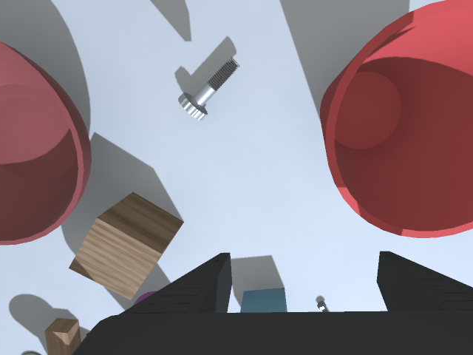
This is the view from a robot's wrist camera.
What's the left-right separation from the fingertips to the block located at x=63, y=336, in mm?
Left by 188 millimetres.
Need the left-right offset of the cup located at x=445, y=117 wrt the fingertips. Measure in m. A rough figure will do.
Right by 0.08 metres.
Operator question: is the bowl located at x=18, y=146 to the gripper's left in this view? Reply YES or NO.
YES.
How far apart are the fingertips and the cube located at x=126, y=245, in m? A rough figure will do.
About 0.12 metres.
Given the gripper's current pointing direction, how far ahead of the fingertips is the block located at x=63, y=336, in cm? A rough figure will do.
About 8 centimetres.
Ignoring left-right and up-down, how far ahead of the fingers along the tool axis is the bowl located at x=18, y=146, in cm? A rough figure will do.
About 9 centimetres.
